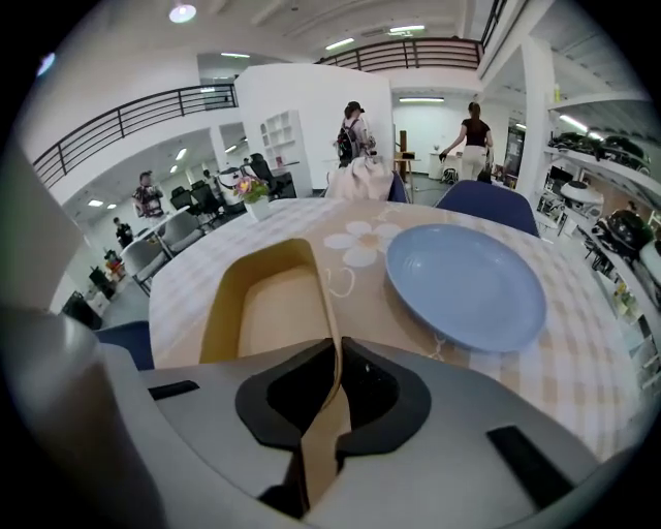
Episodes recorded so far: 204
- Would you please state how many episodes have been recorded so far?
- 204 episodes
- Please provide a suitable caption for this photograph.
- A robotic gripper works at a dining table in a spacious white room.
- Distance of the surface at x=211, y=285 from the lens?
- 260mm
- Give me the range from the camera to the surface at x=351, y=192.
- 547mm
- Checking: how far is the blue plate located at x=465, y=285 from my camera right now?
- 176mm
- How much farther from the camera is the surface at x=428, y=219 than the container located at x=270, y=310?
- 172mm
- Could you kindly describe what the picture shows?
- A gripper holds the edge of a yellowish-tan tray beside a blue plate on a table with a checked cloth, while several people are visible in the room behind.
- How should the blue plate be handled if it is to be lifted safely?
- It should be grasped firmly by its rim and kept level while being lifted.
